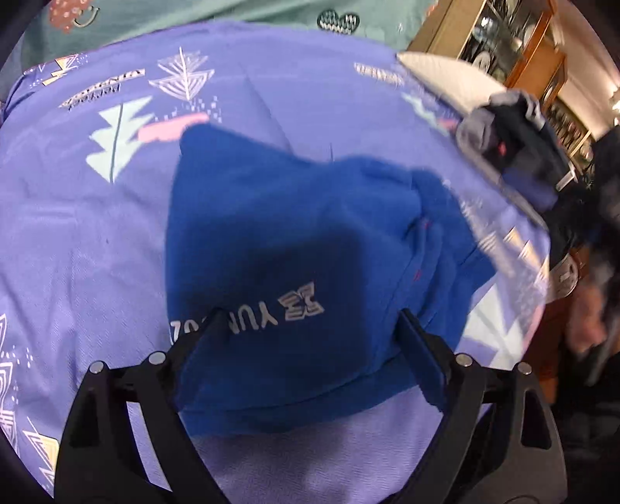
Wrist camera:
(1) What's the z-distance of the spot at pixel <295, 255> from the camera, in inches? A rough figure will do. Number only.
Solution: 5
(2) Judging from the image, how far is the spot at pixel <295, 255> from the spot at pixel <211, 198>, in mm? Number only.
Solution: 66
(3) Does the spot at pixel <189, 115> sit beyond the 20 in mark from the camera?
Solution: No
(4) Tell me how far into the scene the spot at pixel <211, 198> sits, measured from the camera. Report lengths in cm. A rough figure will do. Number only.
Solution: 14
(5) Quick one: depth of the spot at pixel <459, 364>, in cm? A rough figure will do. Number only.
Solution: 7
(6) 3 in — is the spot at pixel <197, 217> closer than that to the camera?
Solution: No
